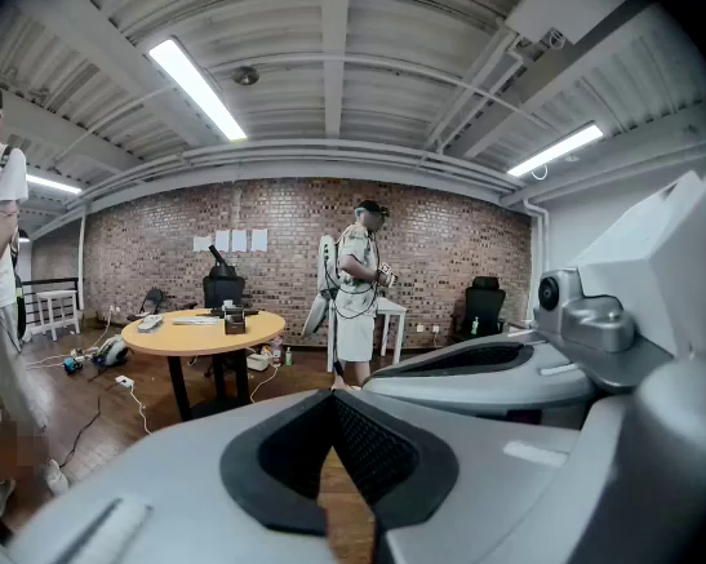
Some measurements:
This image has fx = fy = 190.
1. Compute the depth of the point at 187,359 in camera coordinates.
1. 0.75 meters 2. 2.83 meters 3. 1.82 meters 4. 1.17 meters
3. 1.82 meters
2. How far are the point at 456,164 and the point at 487,257 from each other?
1. 0.75 meters 2. 0.37 meters 3. 1.53 meters
3. 1.53 meters
3. Which has more distance from the camera: the point at 469,252 or the point at 456,164?
1. the point at 456,164 2. the point at 469,252
2. the point at 469,252
